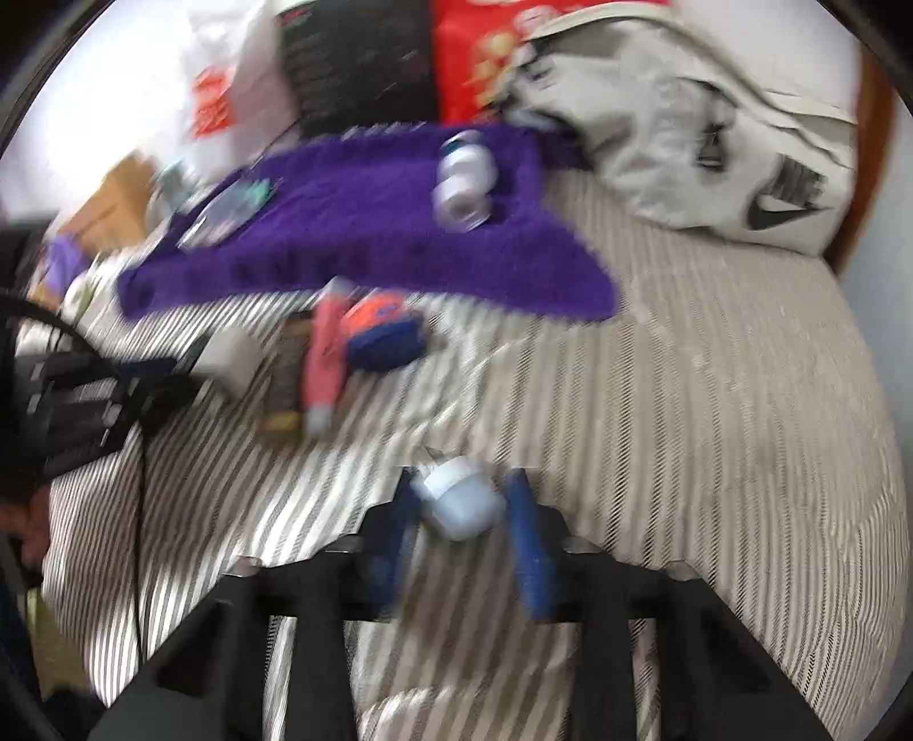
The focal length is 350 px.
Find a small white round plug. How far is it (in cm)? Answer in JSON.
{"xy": [459, 499], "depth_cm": 10.3}
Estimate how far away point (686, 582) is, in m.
0.059
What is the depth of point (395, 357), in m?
0.157
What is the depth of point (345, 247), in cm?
16.6
